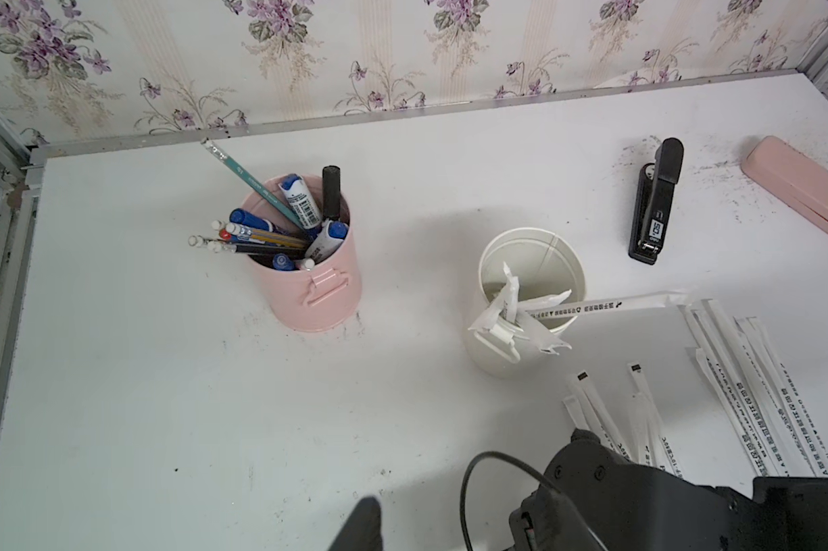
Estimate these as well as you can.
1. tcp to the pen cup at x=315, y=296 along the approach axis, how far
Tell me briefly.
10.6 inches in the pointing direction.
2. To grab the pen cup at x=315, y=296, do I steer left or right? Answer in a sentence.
That's left.
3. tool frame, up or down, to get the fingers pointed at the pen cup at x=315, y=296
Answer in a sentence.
Shift down.
